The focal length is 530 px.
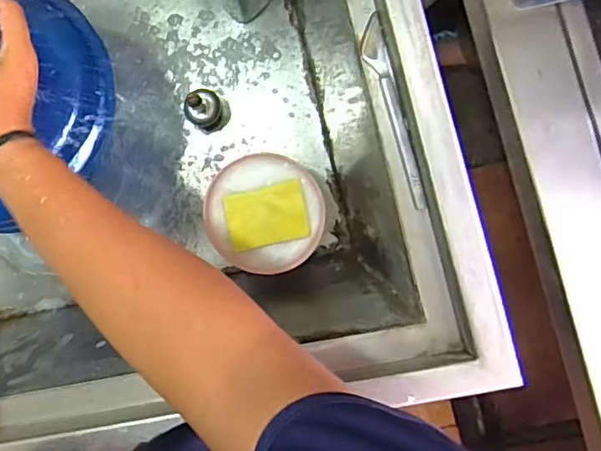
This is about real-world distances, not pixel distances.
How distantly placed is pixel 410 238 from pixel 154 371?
0.781ft

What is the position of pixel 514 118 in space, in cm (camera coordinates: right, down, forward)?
(24.7, -13.2, 68.9)

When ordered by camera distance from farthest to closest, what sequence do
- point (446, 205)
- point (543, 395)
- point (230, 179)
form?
point (543, 395), point (230, 179), point (446, 205)

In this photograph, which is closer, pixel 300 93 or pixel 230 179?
pixel 230 179

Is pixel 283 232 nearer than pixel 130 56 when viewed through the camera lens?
Yes

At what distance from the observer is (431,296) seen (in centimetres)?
48.2

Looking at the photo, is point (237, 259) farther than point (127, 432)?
Yes

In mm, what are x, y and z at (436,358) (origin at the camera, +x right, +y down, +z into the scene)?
(103, 103, 483)

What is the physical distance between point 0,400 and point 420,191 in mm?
421

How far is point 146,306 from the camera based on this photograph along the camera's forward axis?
346 millimetres

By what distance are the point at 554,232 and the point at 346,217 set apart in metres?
0.26

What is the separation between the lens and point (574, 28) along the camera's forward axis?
672mm

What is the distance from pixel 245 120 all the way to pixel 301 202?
21.7 centimetres

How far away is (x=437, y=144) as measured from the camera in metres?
0.44

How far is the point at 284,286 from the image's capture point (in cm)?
87.8

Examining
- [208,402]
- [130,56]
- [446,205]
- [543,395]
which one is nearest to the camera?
[208,402]

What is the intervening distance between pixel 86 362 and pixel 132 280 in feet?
0.78

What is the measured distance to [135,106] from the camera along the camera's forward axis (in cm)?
80.5

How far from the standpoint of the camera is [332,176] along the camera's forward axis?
83.4cm

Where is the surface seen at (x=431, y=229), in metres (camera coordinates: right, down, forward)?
(0.101, 0.000, 0.470)

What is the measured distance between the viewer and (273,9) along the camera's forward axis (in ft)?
2.62

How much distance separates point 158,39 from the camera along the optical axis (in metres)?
0.79

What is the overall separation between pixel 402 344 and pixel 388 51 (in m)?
0.24
